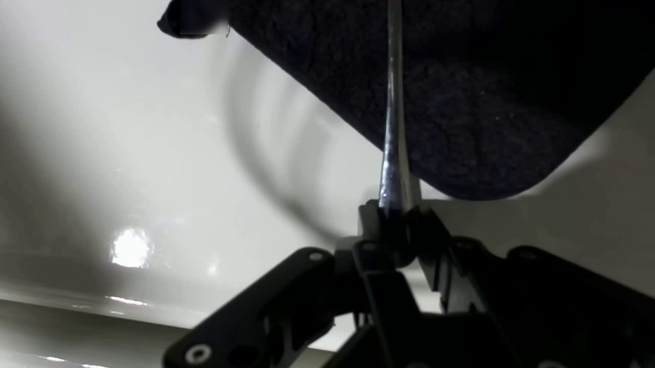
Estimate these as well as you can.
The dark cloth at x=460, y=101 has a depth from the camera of 15.6 centimetres.
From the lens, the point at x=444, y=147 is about 15.7 centimetres away.
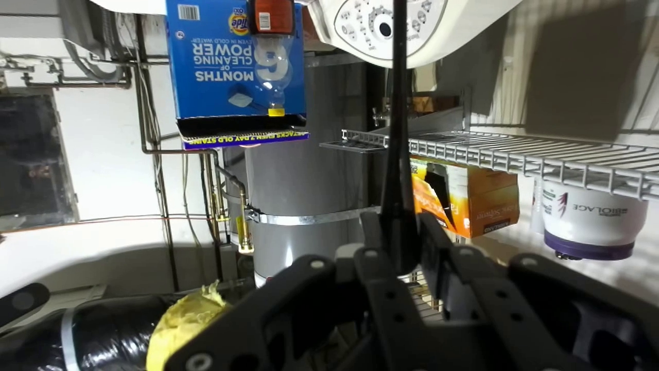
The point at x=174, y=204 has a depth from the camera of 233.3 centimetres.
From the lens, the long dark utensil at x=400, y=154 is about 15.8 centimetres away.
